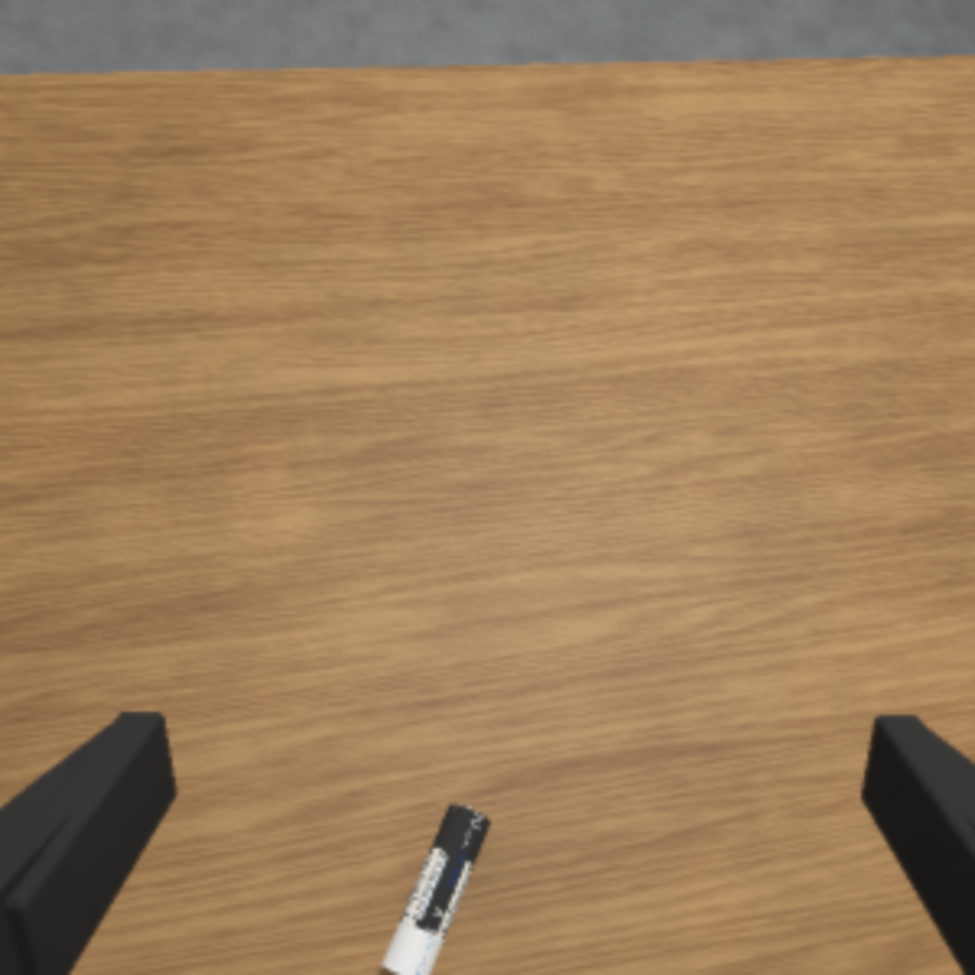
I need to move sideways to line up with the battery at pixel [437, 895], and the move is 1.2 inches left.
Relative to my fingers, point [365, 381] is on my left.
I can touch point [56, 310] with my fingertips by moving 8.8 inches left, 1.2 inches up and 13.6 inches forward.
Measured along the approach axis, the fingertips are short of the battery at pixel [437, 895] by 6.3 inches.
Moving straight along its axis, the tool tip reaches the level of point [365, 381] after 13.3 inches.
